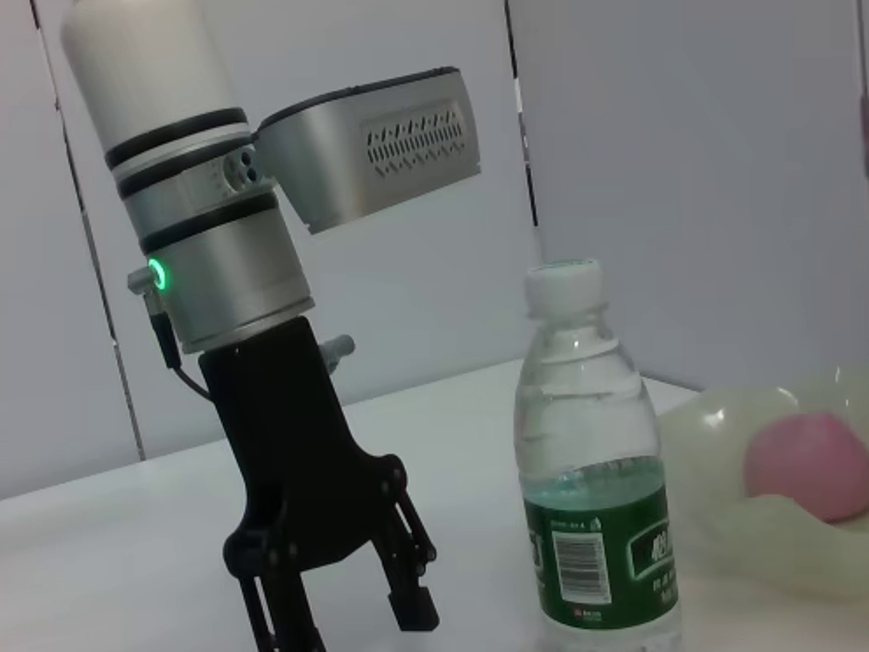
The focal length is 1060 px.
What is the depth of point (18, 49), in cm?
83.9
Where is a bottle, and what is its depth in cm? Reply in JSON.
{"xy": [587, 440], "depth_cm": 43.0}
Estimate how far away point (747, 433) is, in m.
0.61
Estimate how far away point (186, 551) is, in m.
0.69
